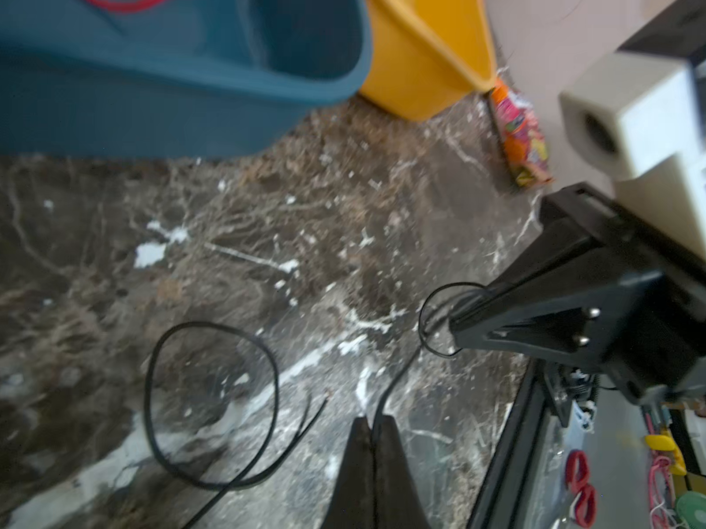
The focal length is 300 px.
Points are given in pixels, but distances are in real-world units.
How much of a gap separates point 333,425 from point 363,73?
146 millimetres

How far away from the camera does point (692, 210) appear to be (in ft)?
0.323

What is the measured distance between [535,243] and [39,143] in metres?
0.195

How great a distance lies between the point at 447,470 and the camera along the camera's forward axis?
0.190 meters

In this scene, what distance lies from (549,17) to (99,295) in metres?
0.711

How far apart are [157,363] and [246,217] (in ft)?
0.213

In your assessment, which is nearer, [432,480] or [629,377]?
[629,377]

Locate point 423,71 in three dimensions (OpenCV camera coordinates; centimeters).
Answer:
(4.5, -11.4, 18.4)

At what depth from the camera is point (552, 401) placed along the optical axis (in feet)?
0.980

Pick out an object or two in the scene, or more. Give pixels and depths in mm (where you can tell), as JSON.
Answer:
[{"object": "thin black loopy cable", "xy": [208, 324]}, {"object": "brown marble table", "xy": [89, 256], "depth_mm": 105}, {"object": "loose cable", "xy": [272, 389]}]

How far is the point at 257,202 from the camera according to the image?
0.482 ft

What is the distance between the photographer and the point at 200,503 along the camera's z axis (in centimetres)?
10.8

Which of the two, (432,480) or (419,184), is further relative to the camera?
(419,184)

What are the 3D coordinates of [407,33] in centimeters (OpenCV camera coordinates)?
(3.0, -11.7, 15.9)

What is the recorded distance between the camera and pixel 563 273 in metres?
0.132

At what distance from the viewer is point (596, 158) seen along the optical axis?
4.23 inches

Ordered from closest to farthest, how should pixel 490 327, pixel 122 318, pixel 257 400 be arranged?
pixel 122 318 < pixel 257 400 < pixel 490 327

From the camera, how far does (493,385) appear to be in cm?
24.9
